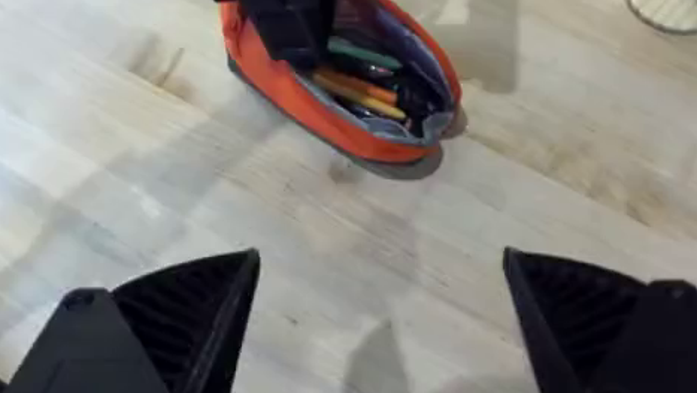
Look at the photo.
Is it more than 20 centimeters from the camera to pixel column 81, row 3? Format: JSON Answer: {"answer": true}
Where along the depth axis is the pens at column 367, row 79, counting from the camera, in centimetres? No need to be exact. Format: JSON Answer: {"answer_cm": 47}
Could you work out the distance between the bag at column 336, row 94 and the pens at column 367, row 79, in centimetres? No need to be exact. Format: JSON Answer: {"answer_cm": 3}
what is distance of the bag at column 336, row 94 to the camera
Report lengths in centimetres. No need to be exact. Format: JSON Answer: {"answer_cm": 47}
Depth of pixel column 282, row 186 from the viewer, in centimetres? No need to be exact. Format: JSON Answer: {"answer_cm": 49}
